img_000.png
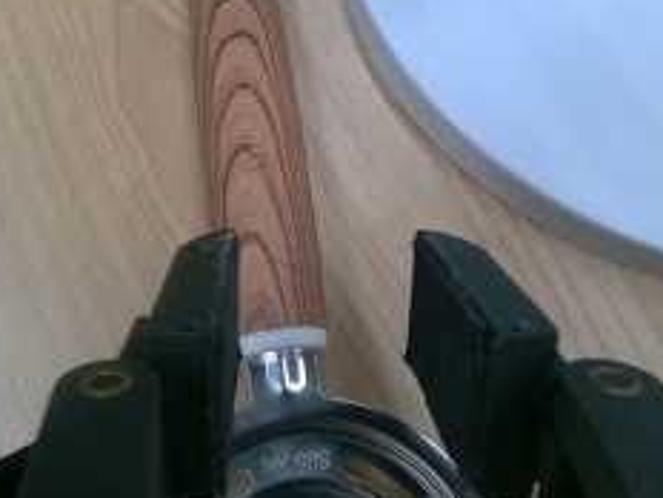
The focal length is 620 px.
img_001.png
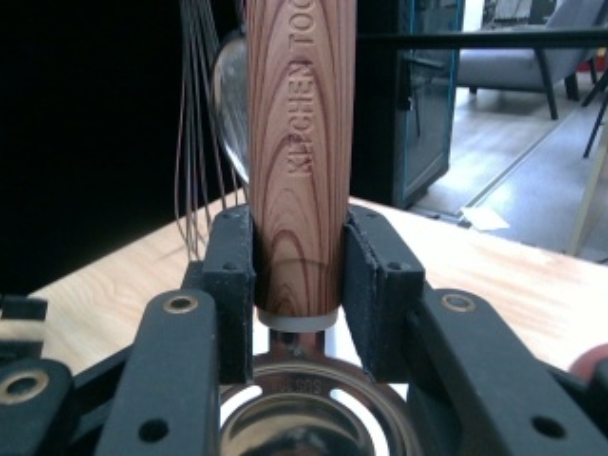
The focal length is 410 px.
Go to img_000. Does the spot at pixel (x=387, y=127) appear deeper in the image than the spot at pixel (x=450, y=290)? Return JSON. {"answer": true}
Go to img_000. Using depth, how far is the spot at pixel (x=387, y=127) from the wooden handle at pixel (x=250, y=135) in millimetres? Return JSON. {"answer_mm": 36}
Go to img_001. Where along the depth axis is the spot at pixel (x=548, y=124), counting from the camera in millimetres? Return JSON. {"answer_mm": 2810}
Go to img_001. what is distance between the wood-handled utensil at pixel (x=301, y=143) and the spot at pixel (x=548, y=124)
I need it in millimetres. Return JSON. {"answer_mm": 3217}
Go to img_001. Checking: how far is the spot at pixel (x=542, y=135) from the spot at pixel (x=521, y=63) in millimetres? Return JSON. {"answer_mm": 509}
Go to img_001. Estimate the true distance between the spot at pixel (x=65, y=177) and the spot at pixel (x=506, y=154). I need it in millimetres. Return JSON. {"answer_mm": 2273}
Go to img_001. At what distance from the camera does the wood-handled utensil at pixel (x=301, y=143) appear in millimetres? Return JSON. {"answer_mm": 90}
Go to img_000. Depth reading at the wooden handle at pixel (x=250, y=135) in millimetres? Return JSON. {"answer_mm": 136}
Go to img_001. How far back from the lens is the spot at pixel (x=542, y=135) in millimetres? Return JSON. {"answer_mm": 2644}
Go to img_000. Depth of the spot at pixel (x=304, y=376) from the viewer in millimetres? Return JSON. {"answer_mm": 110}
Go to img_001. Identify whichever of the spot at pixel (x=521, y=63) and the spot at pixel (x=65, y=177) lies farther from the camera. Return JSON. {"answer": "spot at pixel (x=521, y=63)"}
